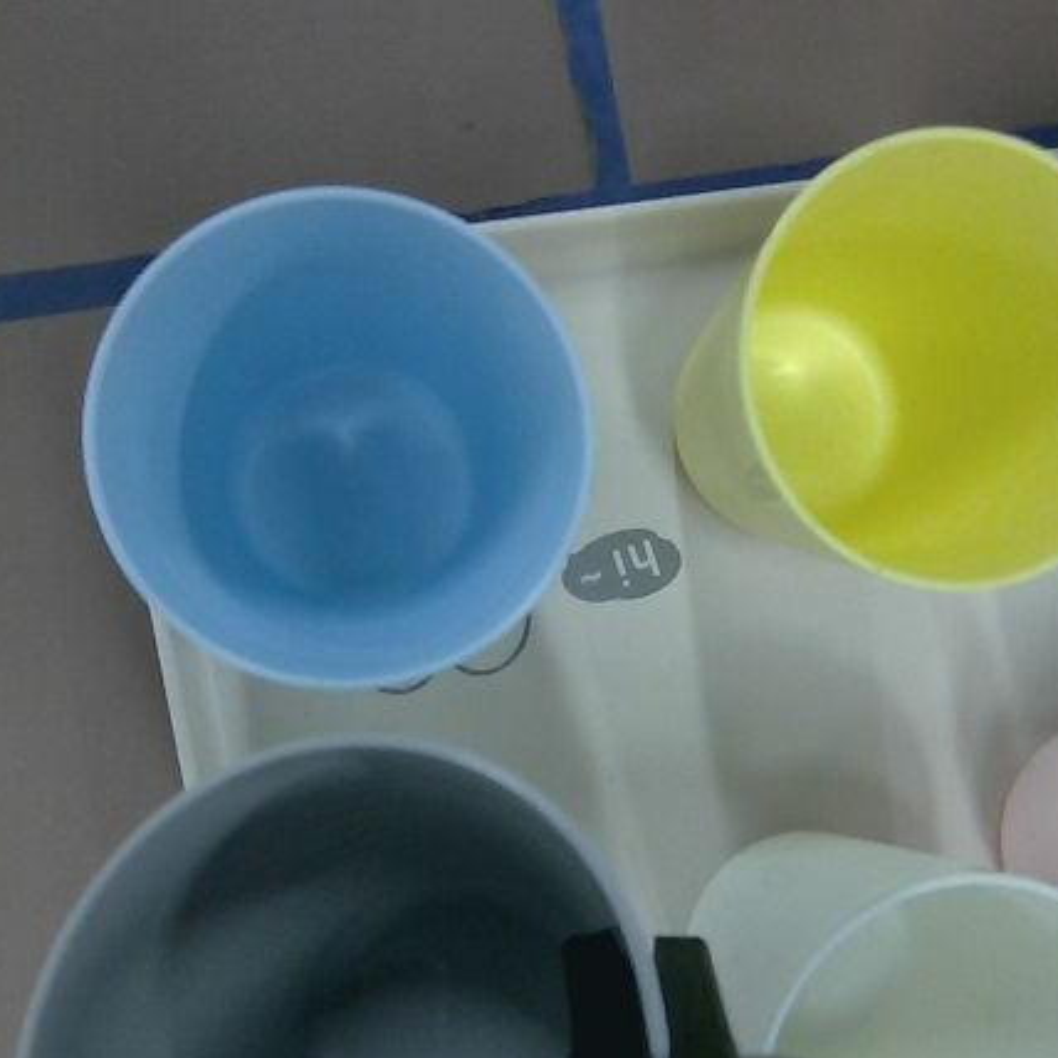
**Quick one: is the cup at <339, 409> under 20 cm wide?
A: Yes B: No**
A

**What's the distance from my viewpoint to the cup at <339, 409>?
A: 39 cm B: 25 cm**
B

